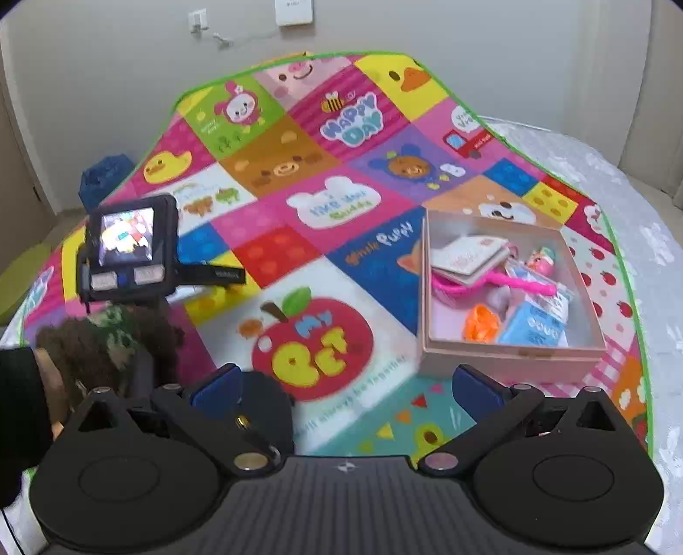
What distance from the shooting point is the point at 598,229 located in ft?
1.527

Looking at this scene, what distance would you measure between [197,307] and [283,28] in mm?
1132

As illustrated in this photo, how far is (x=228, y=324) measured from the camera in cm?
35.9

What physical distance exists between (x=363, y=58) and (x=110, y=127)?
1.478 meters

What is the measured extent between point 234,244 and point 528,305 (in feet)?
1.314

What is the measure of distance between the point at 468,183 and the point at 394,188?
15.6 centimetres

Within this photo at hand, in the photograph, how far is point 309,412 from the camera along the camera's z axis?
283 millimetres

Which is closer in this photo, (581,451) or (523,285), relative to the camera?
(581,451)

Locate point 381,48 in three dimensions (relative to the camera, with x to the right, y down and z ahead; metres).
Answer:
(0.142, -0.852, 0.960)

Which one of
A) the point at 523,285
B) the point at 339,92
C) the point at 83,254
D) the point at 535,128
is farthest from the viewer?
the point at 535,128

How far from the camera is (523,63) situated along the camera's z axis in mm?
870

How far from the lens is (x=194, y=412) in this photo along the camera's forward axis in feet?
0.229

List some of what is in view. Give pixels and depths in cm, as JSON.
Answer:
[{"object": "pink box", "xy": [510, 356], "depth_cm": 26.0}]

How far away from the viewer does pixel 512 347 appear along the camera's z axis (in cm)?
25.3

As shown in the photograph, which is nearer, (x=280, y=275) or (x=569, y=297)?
(x=569, y=297)

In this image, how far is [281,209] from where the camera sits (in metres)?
0.525

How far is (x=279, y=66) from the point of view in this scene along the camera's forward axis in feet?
2.107

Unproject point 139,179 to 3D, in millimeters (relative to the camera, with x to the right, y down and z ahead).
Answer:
(-484, -238, 630)
